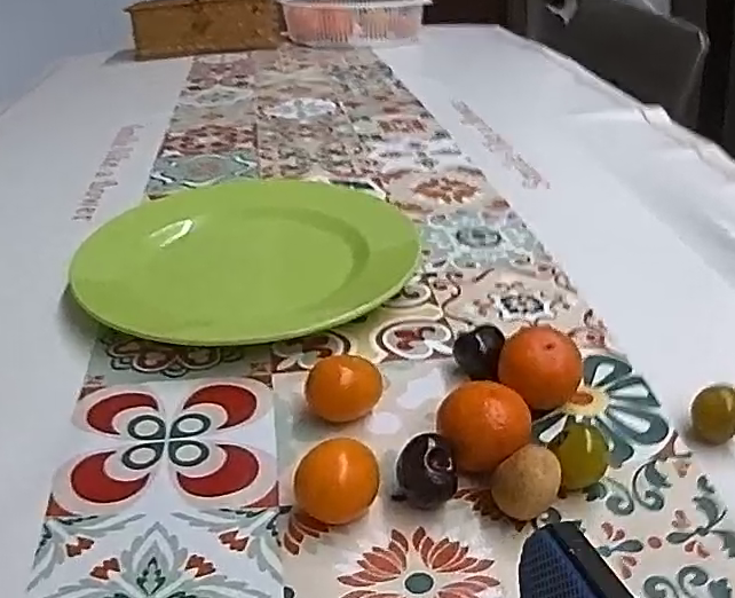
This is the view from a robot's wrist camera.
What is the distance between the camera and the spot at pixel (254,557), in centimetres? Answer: 25.0cm
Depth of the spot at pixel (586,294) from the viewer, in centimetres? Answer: 42.3cm
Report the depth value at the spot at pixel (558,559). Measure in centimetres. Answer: 10.0cm
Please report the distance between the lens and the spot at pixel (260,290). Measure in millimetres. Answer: 415mm
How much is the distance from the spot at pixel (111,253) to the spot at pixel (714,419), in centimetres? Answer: 36.8cm
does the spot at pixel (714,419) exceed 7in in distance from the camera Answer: yes
